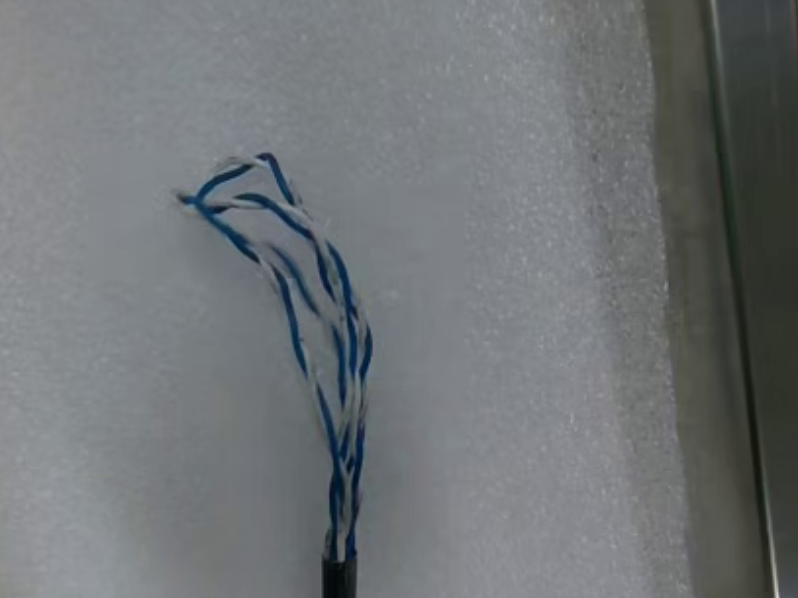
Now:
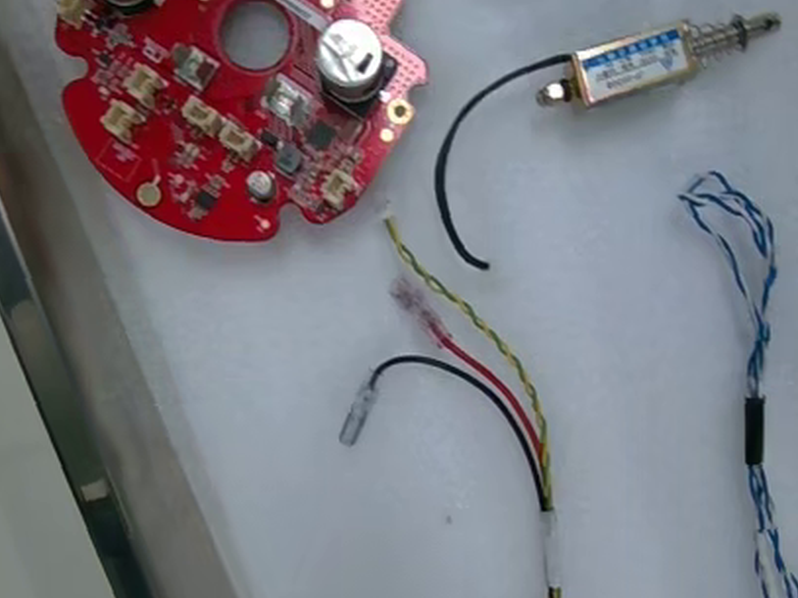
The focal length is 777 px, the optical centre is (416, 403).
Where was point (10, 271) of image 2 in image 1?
out of view
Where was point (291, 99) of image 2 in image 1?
out of view
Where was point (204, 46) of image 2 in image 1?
out of view
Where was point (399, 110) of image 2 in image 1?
out of view
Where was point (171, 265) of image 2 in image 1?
out of view
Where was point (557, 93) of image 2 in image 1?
out of view
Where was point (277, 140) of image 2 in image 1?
out of view
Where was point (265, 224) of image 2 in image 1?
out of view
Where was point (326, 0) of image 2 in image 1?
out of view
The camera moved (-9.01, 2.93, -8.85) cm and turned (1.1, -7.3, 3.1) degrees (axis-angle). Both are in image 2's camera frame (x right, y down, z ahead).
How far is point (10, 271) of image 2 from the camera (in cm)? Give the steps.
Match in image 1: out of view, so can't triangulate
Estimated depth ≈ 19.5 cm
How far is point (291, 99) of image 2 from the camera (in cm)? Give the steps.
Match in image 1: out of view, so can't triangulate
Estimated depth ≈ 20.0 cm
